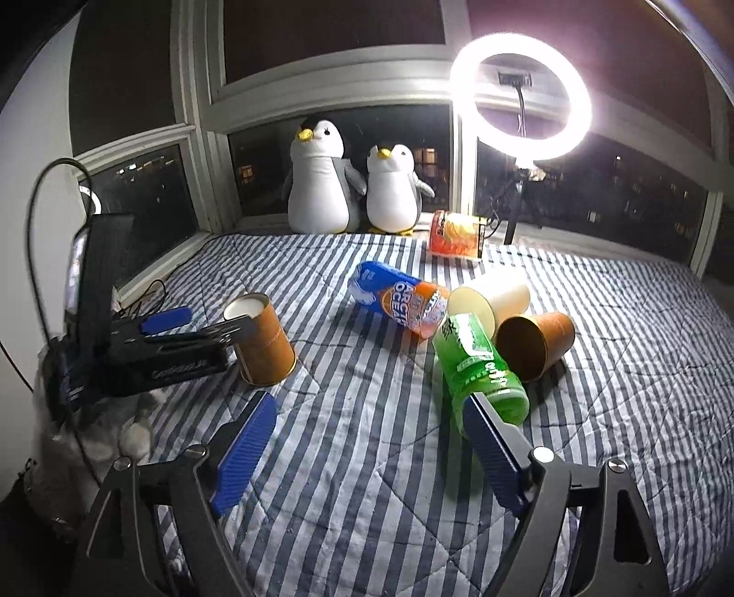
How far off is the spot at pixel (249,318) from whoever took this picture?
Answer: Approximately 8.5 inches
How far off is the spot at pixel (397,278) from whoever took this picture?
Answer: Approximately 13.7 inches
How far off is the spot at pixel (392,211) from whoever took this picture?
Answer: Approximately 23.6 inches
How far off is the spot at pixel (430,495) from whoever took this picture?
Answer: Approximately 7.8 inches
How far off is the spot at pixel (442,255) from whoever took this picture?
Answer: Approximately 19.7 inches
